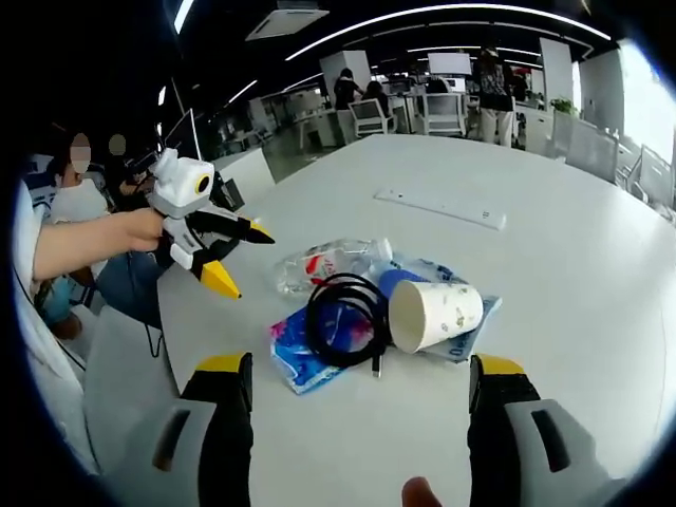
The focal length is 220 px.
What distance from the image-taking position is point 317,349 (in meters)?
0.246

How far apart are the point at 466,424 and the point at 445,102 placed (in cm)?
274.9

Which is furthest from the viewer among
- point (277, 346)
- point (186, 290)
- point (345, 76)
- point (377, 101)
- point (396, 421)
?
point (345, 76)

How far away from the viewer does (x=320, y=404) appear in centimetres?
20.7

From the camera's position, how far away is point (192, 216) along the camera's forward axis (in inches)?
9.41

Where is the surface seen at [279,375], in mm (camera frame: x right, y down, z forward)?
(-96, 146, 240)

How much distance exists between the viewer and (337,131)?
3.646 meters

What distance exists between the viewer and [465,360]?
186mm

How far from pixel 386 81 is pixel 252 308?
12.490ft

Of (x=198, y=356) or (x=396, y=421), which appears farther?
(x=198, y=356)

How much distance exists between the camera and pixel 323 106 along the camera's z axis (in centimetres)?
428.6

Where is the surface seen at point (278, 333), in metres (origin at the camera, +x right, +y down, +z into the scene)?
(-0.103, 0.099, 0.272)

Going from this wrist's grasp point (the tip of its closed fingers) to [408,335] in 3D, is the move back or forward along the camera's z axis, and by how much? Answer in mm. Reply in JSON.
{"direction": "forward", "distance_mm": 64}

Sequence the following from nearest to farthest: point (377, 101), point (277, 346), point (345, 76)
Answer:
point (277, 346)
point (377, 101)
point (345, 76)

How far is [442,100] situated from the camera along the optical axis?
6.235 feet

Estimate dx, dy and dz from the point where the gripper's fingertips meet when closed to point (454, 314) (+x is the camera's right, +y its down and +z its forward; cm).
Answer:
(7.7, -0.6, 5.3)

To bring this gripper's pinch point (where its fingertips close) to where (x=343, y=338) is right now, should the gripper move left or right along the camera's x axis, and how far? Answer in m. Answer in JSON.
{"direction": "left", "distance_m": 0.026}

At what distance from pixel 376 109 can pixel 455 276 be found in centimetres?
287.0

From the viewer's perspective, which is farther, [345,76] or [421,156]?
[345,76]

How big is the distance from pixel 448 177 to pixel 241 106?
5.461 metres

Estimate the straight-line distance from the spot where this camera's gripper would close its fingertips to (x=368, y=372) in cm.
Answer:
12.2

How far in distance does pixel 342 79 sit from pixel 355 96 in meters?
0.406

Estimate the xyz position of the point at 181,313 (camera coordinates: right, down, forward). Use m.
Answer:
(-0.377, 0.117, 0.361)

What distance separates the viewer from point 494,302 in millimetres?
225

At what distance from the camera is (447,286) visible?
0.644 ft

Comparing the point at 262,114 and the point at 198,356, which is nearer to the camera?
the point at 198,356

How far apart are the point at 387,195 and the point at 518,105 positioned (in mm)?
2759
